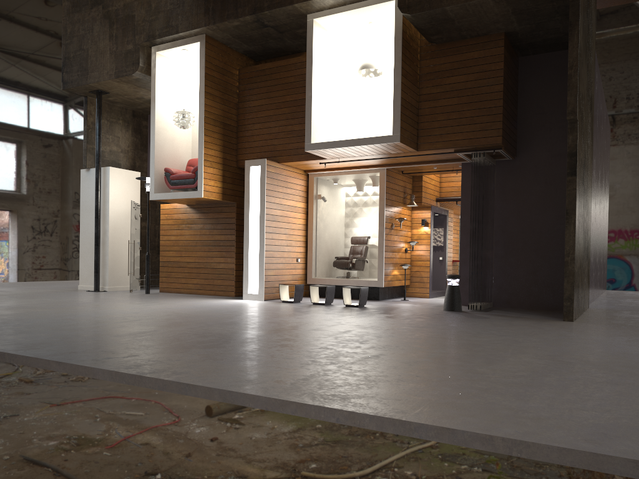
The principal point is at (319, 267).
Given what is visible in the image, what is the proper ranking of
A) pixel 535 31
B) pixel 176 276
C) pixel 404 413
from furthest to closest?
1. pixel 176 276
2. pixel 535 31
3. pixel 404 413

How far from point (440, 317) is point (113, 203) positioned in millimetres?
9315

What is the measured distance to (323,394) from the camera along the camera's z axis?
3806mm

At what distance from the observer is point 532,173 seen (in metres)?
11.0

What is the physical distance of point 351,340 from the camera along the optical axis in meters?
6.39

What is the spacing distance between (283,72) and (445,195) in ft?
18.1

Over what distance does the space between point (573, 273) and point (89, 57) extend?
38.9 ft

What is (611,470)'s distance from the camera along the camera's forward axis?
8.83 ft

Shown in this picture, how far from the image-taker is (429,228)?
13.7 meters

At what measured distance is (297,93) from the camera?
12116mm

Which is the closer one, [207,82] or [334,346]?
[334,346]

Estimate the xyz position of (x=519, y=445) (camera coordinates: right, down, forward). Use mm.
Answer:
(1052, 936, 2906)

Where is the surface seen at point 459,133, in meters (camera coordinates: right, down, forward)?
(2.62, -2.50, 10.34)

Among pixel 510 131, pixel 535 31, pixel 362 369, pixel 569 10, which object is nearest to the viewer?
pixel 362 369

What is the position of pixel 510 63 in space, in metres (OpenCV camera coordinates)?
(3.60, -3.85, 10.43)

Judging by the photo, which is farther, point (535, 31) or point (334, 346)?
point (535, 31)

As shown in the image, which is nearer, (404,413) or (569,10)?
(404,413)

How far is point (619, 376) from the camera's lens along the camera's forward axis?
15.1 feet

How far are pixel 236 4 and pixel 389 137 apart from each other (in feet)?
14.1

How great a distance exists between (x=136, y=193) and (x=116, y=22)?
4.26 m

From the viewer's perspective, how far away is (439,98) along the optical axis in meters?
10.5

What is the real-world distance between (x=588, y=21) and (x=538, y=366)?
7.94 m

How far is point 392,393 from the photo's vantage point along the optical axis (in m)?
3.88
